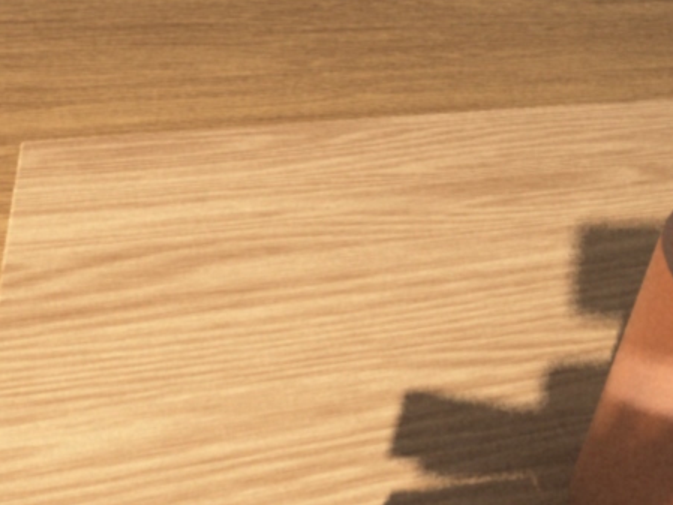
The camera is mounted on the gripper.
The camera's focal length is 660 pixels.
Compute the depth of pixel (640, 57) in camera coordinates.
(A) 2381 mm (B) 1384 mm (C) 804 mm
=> A
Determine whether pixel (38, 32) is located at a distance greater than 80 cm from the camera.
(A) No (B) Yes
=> B
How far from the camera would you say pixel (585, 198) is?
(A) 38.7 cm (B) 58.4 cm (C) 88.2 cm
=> A
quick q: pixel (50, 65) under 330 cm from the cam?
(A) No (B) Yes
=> B
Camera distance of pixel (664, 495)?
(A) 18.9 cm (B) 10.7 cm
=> A
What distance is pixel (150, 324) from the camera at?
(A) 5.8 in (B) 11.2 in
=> B
